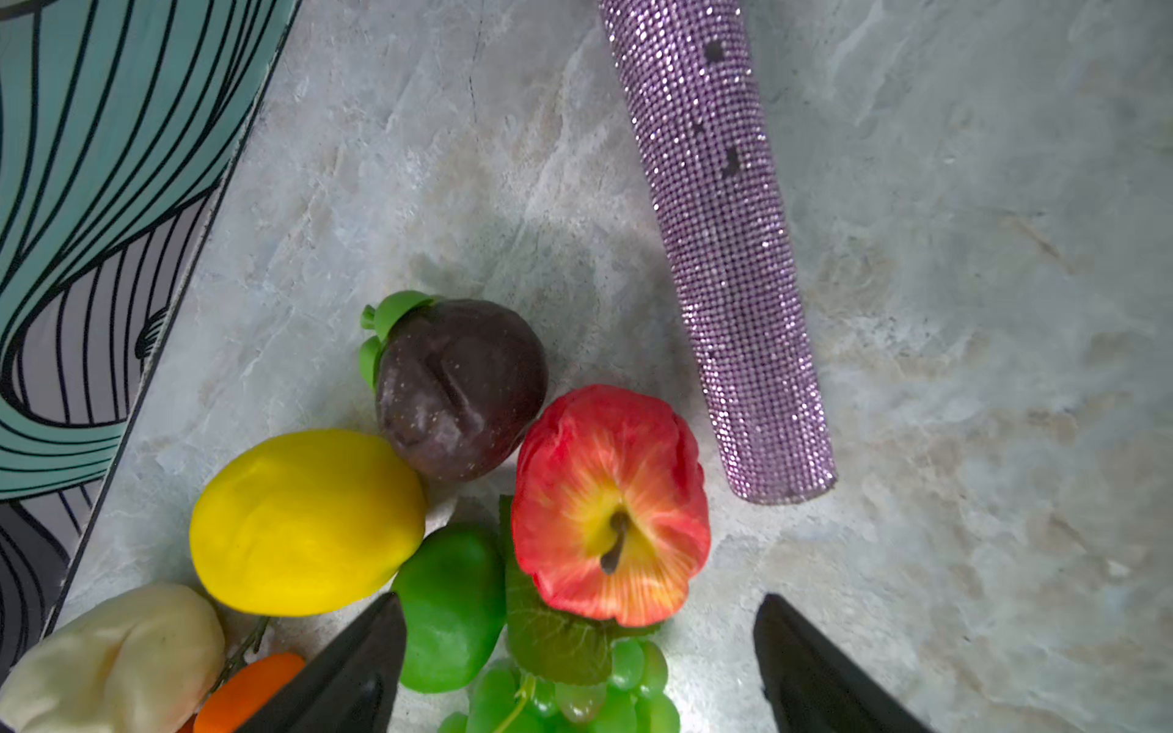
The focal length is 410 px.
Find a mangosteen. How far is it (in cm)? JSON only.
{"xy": [460, 386], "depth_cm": 12.7}
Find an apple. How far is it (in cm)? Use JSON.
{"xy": [610, 507], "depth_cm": 11.6}
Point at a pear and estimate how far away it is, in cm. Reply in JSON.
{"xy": [121, 654], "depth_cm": 17.2}
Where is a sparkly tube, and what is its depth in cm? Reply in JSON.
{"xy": [723, 254], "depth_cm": 12.8}
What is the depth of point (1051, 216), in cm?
14.5
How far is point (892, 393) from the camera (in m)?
0.160
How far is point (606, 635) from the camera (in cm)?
14.6
